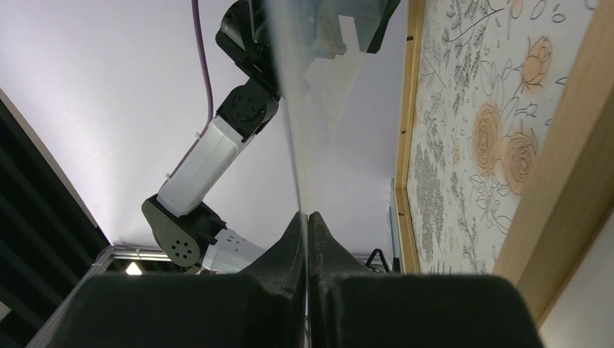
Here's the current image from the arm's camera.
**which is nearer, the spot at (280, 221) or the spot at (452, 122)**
spot at (452, 122)

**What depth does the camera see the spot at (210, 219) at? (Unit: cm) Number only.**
52.6

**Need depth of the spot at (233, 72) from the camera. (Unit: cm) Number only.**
62.5

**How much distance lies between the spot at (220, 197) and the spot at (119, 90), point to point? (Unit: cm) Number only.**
34.5

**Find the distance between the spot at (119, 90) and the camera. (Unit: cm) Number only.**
69.2

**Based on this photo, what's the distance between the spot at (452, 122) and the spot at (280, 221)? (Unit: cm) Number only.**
69.1

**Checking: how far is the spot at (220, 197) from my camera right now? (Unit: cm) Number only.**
84.8

